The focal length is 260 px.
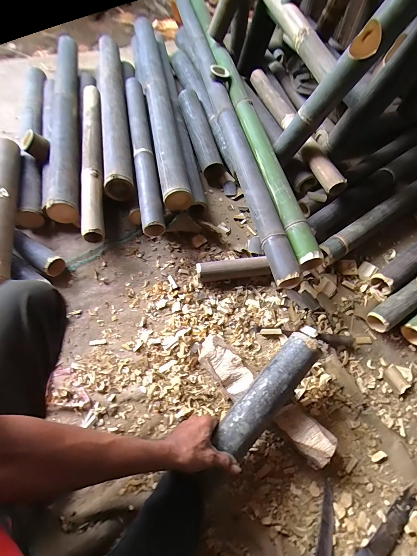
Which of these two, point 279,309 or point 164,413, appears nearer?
point 164,413

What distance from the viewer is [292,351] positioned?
1.771 ft

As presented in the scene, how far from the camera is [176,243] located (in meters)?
0.775

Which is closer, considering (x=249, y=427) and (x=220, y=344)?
(x=249, y=427)

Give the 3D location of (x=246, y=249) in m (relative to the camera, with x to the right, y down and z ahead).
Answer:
(0.109, -0.082, 0.752)

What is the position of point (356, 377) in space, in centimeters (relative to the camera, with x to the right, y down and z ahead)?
(35.6, 23.9, 63.2)

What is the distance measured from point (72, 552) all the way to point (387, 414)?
2.252ft

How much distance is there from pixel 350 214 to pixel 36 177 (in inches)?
36.43

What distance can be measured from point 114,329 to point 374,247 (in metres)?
0.771

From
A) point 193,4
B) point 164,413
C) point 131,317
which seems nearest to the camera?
point 164,413

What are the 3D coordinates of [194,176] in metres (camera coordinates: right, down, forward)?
(-0.041, -0.305, 0.787)

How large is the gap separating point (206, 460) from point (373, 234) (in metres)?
0.719

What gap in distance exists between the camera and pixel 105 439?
0.362 metres

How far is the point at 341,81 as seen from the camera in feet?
2.043

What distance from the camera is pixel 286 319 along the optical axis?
0.672m

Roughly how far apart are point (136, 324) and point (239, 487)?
16.50 inches

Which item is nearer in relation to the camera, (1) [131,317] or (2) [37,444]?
(2) [37,444]

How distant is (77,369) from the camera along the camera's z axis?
0.623 meters

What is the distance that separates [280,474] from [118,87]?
48.40 inches

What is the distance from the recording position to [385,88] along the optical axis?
2.139 ft

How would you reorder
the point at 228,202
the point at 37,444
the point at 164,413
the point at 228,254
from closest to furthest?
the point at 37,444, the point at 164,413, the point at 228,254, the point at 228,202

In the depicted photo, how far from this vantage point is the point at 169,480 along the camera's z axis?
1.498ft

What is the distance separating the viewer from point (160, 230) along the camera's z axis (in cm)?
69.3
